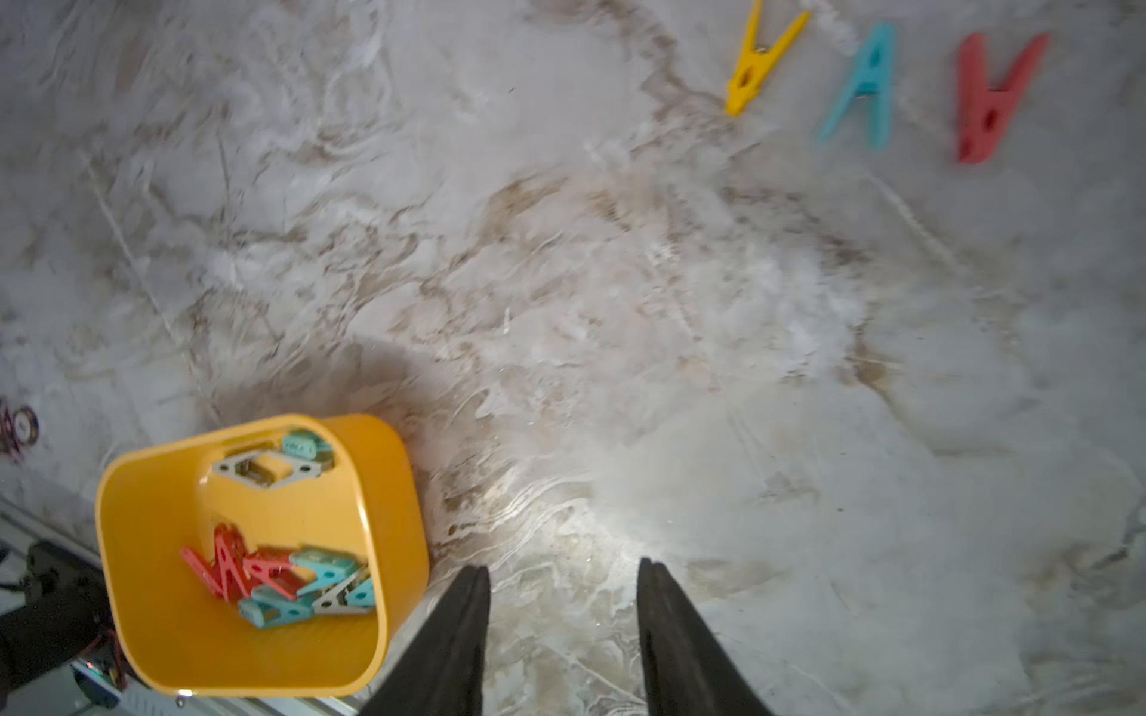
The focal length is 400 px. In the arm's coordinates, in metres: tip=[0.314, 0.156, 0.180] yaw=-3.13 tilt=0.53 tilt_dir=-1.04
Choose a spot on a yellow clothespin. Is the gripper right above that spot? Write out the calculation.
Yellow clothespin: pixel (754, 65)
Going straight down, the gripper lands at: (642, 440)
Gap right in the image: about 0.060 m
Gap up in the image: about 0.197 m
Image right, in the arm's axes = (cos(yaw), sin(yaw)) = (cos(-3.13), sin(-3.13)) = (-1.000, -0.012)
Image up, in the arm's axes = (-sin(yaw), cos(yaw)) = (0.012, -1.000)
Move = gap right * image right + gap up * image up = 0.060 * (-1.000, -0.012) + 0.197 * (0.012, -1.000) = (-0.058, -0.198) m
Target = tip + move = (0.314, 0.156) + (-0.058, -0.198) = (0.256, -0.042) m
Length of the move = sqrt((-0.058)^2 + (-0.198)^2) = 0.206 m
Lined up (within 0.02 m)? 0.206 >= 0.02, so no
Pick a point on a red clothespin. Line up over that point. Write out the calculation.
Red clothespin: pixel (268, 565)
Going straight down, the gripper lands at: (642, 440)
Gap right in the image: about -0.293 m
Gap up in the image: about -0.109 m
Image right, in the arm's axes = (cos(yaw), sin(yaw)) = (cos(-3.13), sin(-3.13)) = (-1.000, -0.012)
Image up, in the arm's axes = (-sin(yaw), cos(yaw)) = (0.012, -1.000)
Move = gap right * image right + gap up * image up = -0.293 * (-1.000, -0.012) + (-0.109) * (0.012, -1.000) = (0.292, 0.113) m
Target = tip + move = (0.314, 0.156) + (0.292, 0.113) = (0.606, 0.269) m
Length of the move = sqrt(0.292^2 + 0.113^2) = 0.313 m
Lined up before the move (within 0.02 m)? 0.313 >= 0.02, so no
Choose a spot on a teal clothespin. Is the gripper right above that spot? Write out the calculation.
Teal clothespin: pixel (869, 80)
Going straight down, the gripper lands at: (642, 440)
Gap right in the image: about 0.114 m
Gap up in the image: about 0.182 m
Image right, in the arm's axes = (cos(yaw), sin(yaw)) = (cos(-3.13), sin(-3.13)) = (-1.000, -0.012)
Image up, in the arm's axes = (-sin(yaw), cos(yaw)) = (0.012, -1.000)
Move = gap right * image right + gap up * image up = 0.114 * (-1.000, -0.012) + 0.182 * (0.012, -1.000) = (-0.112, -0.183) m
Target = tip + move = (0.314, 0.156) + (-0.112, -0.183) = (0.202, -0.027) m
Length of the move = sqrt((-0.112)^2 + (-0.183)^2) = 0.215 m
Lined up (within 0.02 m)? 0.215 >= 0.02, so no
